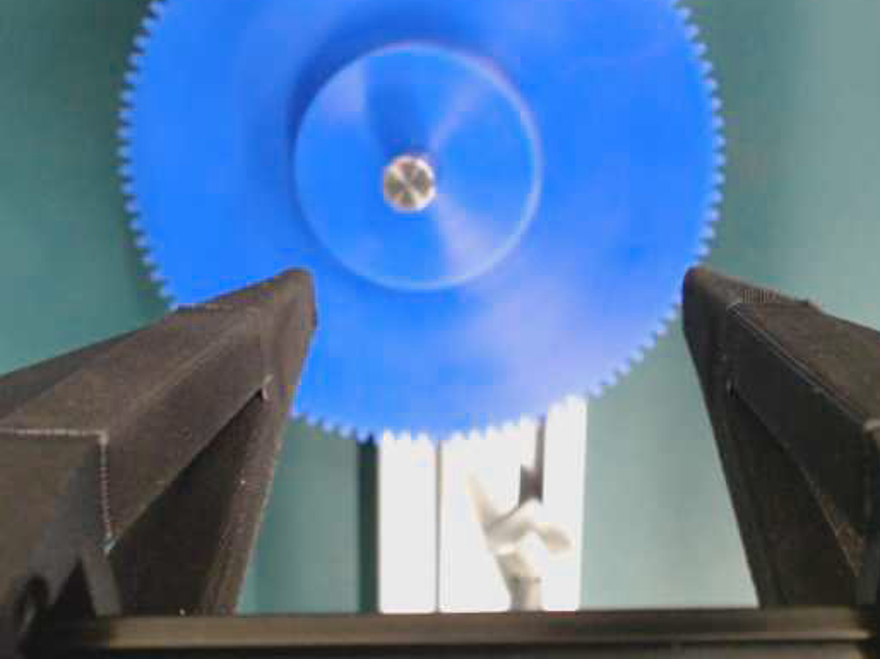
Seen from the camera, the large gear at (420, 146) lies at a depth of 27.0 cm.
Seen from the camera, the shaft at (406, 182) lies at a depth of 25.6 cm.
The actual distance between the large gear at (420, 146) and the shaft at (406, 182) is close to 1.7 cm.
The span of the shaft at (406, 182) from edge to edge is 1.2 cm.
